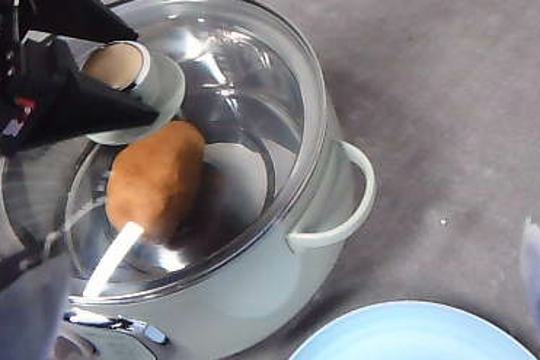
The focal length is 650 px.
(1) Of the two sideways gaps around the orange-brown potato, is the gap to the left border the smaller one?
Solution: yes
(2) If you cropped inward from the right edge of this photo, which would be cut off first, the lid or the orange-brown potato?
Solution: the lid
